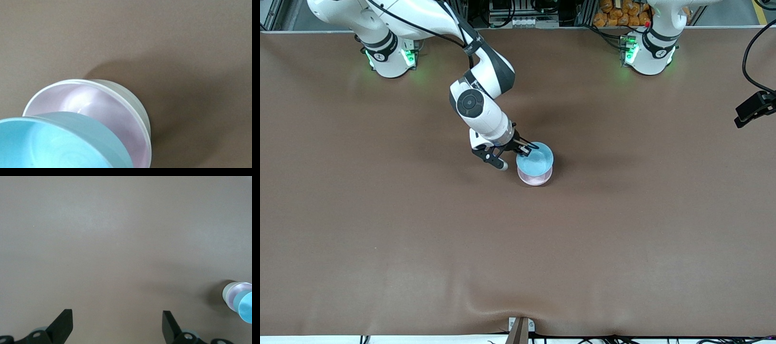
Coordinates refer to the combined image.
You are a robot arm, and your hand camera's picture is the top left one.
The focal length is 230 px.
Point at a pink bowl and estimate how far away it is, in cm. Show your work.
Location: (90, 105)
Edge pixels: (46, 87), (150, 142)
Size in pixels = √((150 − 46)² + (142 − 87)²) = 118 px
Physical size ≈ 10.3 cm
Distance from the camera = focal length × physical size / size in pixels = 230 × 10.3 / 118 = 20.1 cm
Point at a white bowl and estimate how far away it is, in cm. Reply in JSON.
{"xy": [139, 111], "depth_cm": 20.2}
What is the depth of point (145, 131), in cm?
19.7
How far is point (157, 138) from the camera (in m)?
0.23
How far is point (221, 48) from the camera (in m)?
0.19
